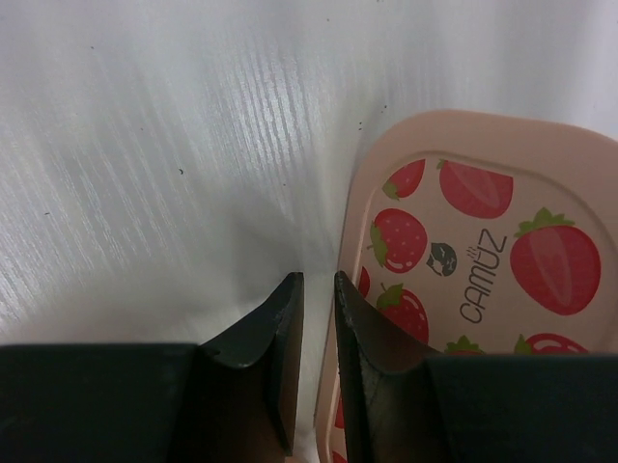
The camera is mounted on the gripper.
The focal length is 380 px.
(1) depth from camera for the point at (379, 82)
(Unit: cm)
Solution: 13.1 centimetres.
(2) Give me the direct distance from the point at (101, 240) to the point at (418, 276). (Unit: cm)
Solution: 9.9 centimetres.
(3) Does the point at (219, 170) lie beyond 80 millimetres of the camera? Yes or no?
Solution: Yes.
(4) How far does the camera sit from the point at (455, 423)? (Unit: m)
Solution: 0.030 metres.
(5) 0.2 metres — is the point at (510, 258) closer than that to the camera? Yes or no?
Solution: Yes.
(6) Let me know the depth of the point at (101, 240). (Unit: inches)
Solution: 4.5 inches.
